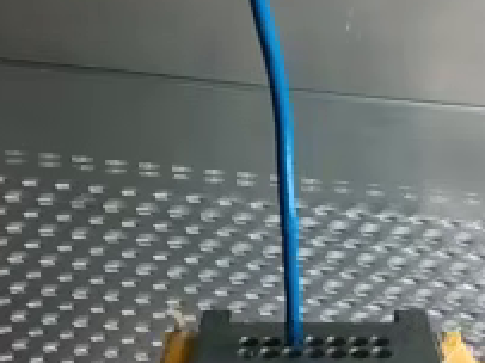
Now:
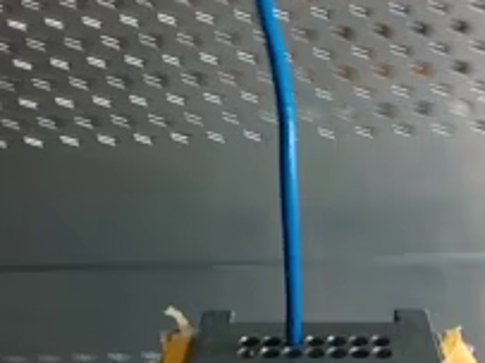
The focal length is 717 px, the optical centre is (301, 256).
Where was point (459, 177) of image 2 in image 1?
[423, 25]
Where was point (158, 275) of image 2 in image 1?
[129, 85]
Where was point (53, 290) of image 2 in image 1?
[25, 86]
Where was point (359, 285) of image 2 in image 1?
[318, 118]
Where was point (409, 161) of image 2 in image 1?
[379, 2]
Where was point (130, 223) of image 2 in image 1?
[106, 28]
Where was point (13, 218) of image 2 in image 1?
out of view
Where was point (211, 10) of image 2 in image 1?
out of view
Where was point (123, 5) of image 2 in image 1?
out of view
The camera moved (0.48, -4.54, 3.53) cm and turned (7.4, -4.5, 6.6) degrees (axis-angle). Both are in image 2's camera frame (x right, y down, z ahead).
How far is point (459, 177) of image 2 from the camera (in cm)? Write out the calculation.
Match in image 1: (423, 25)
Lens distortion: small
With the camera's turn undone = (423, 25) rotated by (-7.4, 4.5, -6.6) degrees = (455, 106)
Disparity in y = 106 - 177 = -71 px
Pixels from centre = 106 - 256 = -150 px
Depth = (focal length · move down - pixels from centre · move ahead) / disparity = (717 · (-4.54) - (-150) · 3.53) / (-71) = (-3255.18 - (-529.5)) / (-71) = -2725.68 / (-71) = 38.4 cm
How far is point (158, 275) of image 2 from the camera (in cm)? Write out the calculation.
Match in image 1: (129, 85)
Lens distortion: small
With the camera's turn undone = (129, 85) rotated by (-7.4, 4.5, -6.6) degrees = (178, 199)
Disparity in y = 199 - 275 = -76 px
Pixels from centre = 199 - 256 = -57 px
Depth = (focal length · move down - pixels from centre · move ahead) / disparity = (717 · (-4.54) - (-57) · 3.53) / (-76) = (-3255.18 - (-201.21)) / (-76) = -3053.97 / (-76) = 40.2 cm
